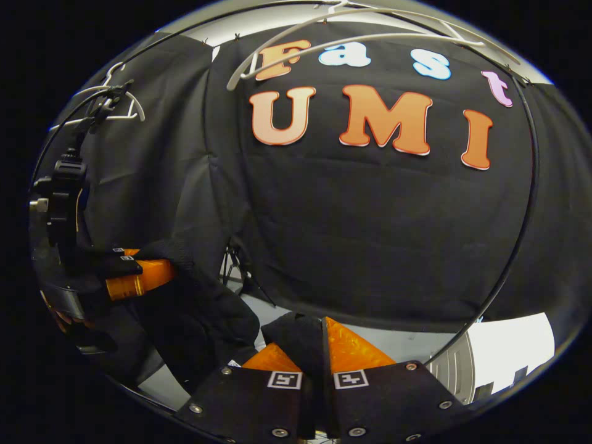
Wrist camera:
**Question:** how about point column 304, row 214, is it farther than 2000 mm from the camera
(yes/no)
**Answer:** No.

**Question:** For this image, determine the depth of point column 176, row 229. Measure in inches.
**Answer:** Around 33.2 in.

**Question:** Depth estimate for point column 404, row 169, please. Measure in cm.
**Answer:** Around 68.9 cm.

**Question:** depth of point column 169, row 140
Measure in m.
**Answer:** Around 0.730 m.

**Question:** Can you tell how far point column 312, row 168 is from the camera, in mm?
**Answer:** Around 826 mm.

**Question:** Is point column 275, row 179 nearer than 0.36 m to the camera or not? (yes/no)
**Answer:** No.

